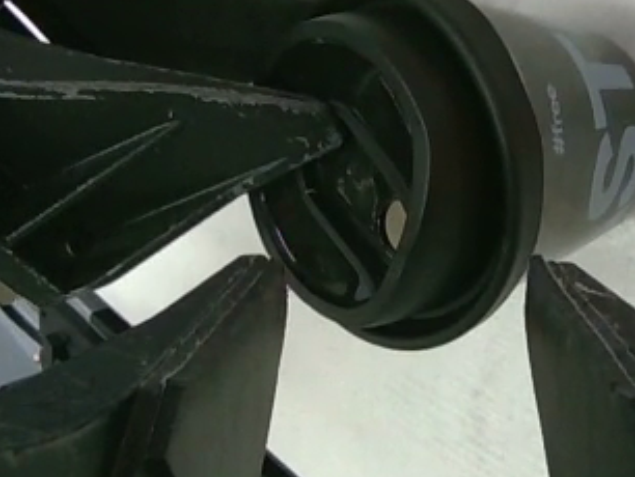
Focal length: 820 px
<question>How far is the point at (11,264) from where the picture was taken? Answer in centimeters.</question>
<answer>Looks like 19.6 centimeters.</answer>
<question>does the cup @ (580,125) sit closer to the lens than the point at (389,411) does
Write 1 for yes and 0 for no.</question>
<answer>1</answer>
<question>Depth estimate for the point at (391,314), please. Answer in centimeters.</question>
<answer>Roughly 17.9 centimeters.</answer>
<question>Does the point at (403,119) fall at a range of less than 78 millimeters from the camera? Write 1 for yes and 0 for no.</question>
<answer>0</answer>
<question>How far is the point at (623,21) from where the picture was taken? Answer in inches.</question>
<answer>Looks like 9.2 inches.</answer>
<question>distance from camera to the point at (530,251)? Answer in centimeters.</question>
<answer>16.8 centimeters or so.</answer>
